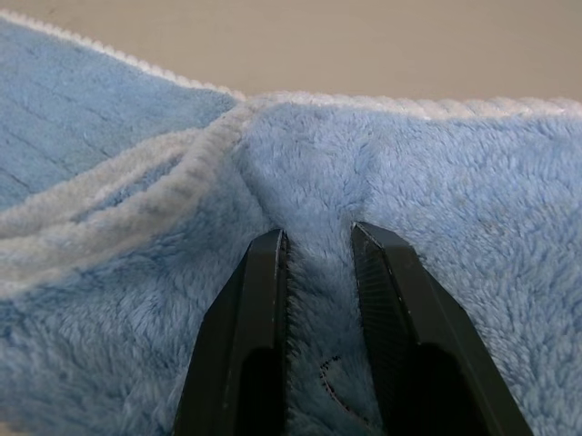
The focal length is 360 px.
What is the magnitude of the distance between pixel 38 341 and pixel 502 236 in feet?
0.34

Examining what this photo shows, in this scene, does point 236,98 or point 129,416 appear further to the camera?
point 236,98

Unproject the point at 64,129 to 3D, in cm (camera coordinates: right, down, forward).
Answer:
(-7.8, -3.1, 12.4)

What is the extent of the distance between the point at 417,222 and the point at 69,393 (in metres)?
0.09

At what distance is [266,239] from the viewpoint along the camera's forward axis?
8.3 cm

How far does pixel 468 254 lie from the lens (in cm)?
8.7

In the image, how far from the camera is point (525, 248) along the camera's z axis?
85mm

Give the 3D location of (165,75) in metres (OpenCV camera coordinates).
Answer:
(-0.049, -0.057, 0.144)

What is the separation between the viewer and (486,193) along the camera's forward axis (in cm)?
9.3

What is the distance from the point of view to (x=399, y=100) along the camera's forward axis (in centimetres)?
11.4

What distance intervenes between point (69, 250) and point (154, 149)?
4.2 centimetres

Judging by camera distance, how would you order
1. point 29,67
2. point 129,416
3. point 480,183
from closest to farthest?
point 129,416, point 480,183, point 29,67

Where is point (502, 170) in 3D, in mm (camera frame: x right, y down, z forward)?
(58, -13, 95)

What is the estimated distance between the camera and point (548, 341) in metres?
0.07

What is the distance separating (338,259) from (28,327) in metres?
0.07

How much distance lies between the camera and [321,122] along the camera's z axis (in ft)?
0.35

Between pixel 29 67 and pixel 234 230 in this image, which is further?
pixel 29 67

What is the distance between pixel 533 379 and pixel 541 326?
0.01 meters

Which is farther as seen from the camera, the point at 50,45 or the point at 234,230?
the point at 50,45

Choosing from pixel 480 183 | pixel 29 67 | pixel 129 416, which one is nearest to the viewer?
pixel 129 416

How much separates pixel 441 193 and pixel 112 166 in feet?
0.30

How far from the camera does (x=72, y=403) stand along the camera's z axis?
0.07m

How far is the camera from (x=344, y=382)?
0.08 metres
